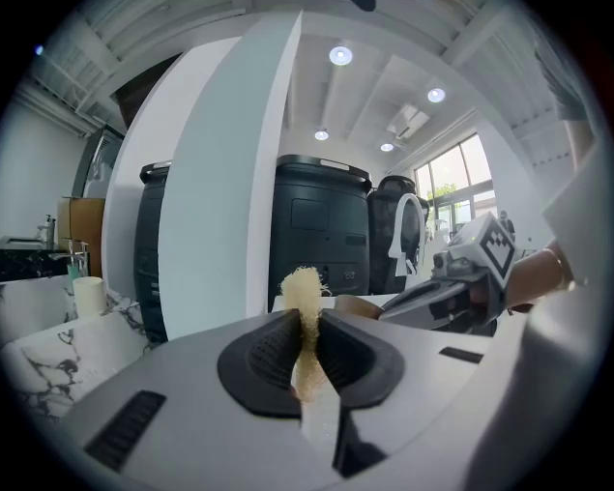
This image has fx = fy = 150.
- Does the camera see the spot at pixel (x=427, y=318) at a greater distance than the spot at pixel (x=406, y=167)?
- No.
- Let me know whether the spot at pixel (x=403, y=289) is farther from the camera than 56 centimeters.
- Yes.
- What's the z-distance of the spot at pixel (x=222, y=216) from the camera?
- 24.2 centimeters.
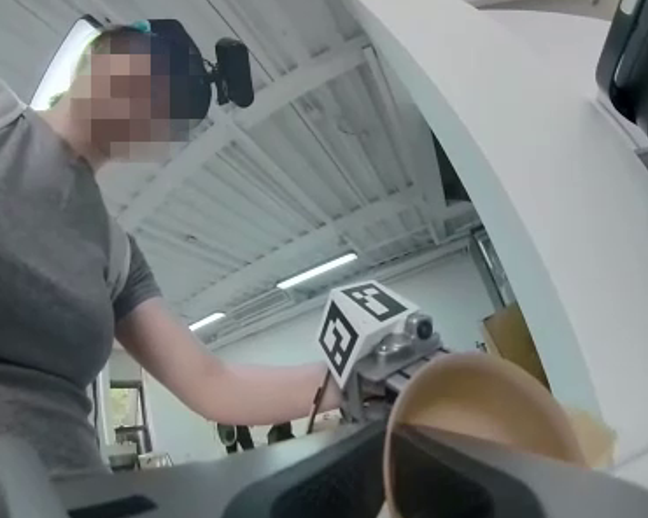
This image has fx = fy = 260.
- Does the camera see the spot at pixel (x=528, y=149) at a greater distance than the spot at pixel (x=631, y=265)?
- Yes.
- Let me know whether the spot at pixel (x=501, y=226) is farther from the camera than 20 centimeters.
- Yes.
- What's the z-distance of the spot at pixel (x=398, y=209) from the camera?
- 299.2 centimeters.
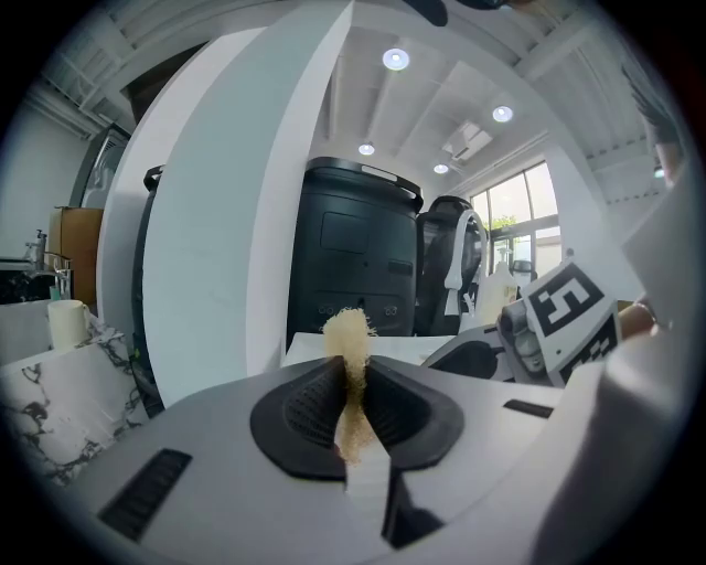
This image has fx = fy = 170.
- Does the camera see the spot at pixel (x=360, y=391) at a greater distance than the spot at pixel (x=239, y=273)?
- No.
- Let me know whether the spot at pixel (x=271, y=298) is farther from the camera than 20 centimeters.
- Yes.
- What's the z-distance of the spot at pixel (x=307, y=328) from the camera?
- 49.8 centimeters.
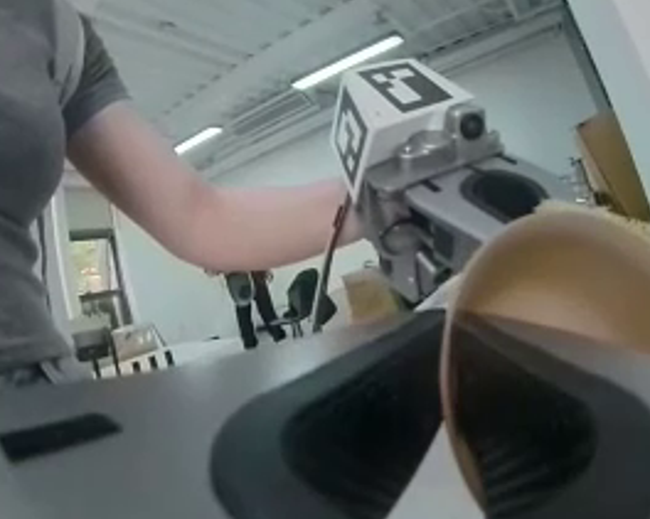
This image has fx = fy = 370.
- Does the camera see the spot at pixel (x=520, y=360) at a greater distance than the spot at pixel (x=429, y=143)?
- No.
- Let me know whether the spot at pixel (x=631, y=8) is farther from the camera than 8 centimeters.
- Yes.
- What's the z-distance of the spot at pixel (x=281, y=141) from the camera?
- 429.7 centimeters.
